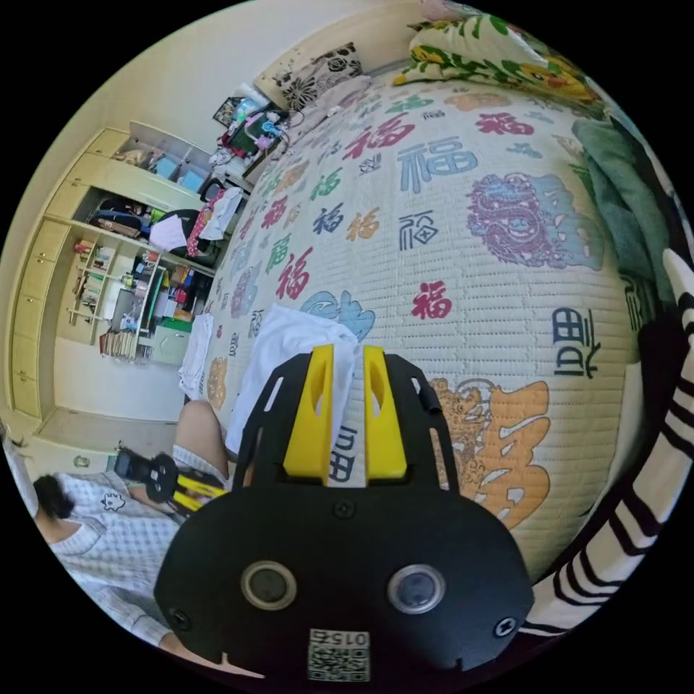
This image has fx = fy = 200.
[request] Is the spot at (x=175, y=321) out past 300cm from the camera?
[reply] No.
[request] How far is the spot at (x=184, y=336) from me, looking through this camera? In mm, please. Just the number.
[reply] 1922
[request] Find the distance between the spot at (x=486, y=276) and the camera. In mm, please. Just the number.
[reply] 181
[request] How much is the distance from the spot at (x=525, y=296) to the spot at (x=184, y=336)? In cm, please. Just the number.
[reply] 274.7
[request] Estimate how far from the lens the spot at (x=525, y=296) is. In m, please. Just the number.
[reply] 0.155
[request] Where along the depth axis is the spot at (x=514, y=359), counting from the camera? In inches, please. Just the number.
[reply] 6.1
